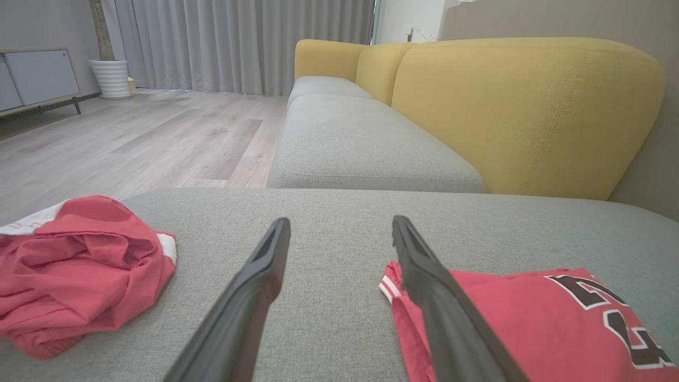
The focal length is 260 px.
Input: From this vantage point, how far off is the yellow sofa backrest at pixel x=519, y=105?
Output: 63.2 cm
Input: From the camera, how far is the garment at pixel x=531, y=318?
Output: 19.3 cm
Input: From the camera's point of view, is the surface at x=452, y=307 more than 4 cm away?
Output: yes
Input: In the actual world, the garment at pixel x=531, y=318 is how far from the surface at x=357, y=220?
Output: 21.6 cm
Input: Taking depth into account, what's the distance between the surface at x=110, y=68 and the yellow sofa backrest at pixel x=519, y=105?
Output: 351.3 cm
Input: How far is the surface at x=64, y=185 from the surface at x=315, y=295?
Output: 145.9 cm
